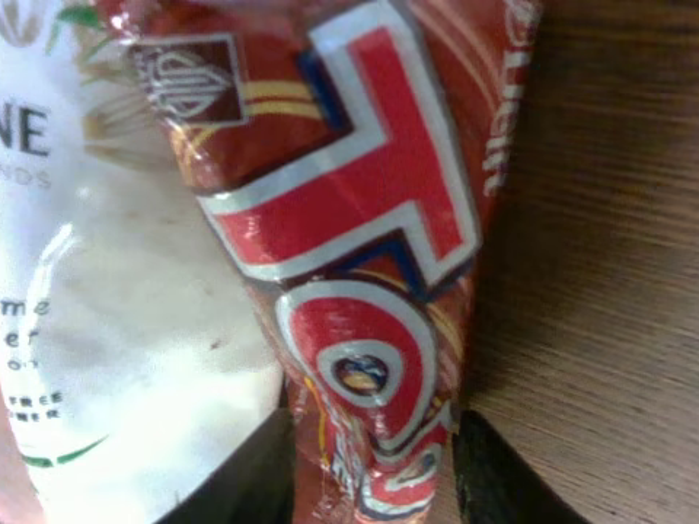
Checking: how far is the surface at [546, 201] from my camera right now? Approximately 73 mm.
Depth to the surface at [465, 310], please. Approximately 68 mm.
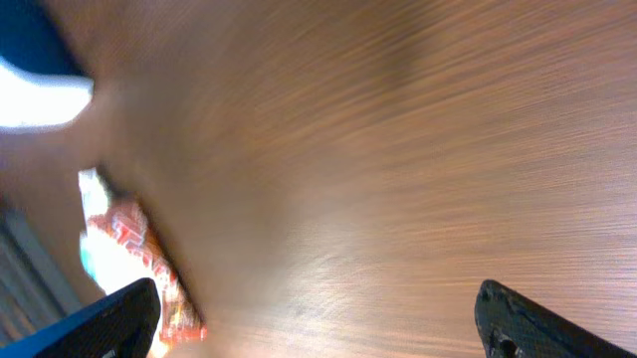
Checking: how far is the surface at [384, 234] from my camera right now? Approximately 198 mm.
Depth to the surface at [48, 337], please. Approximately 61 mm.
